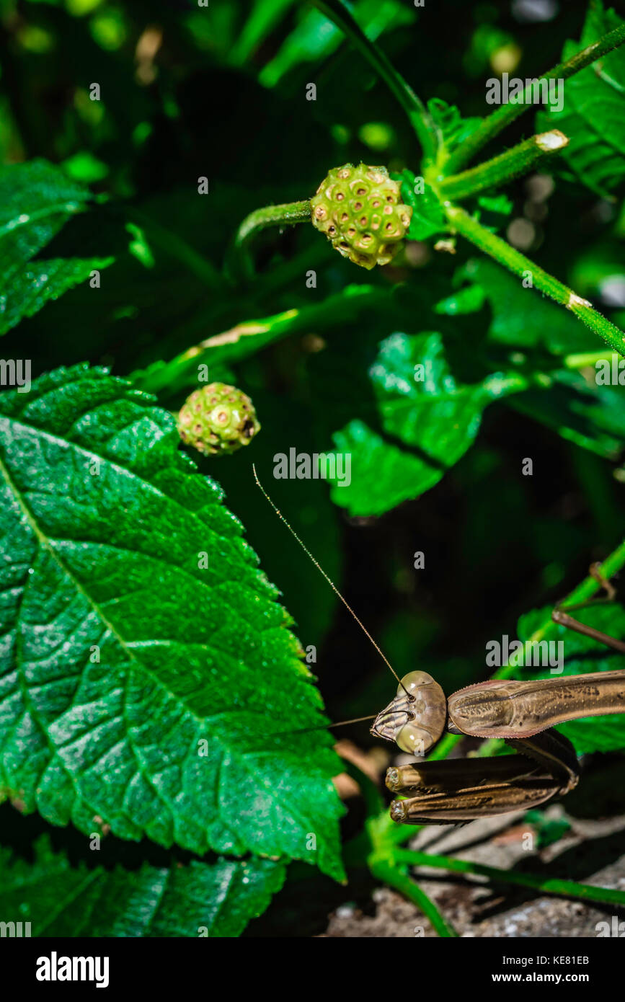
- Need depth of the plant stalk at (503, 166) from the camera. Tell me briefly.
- Maybe 10.9 cm.
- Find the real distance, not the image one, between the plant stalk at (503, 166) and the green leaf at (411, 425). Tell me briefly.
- I get 3.6 cm.
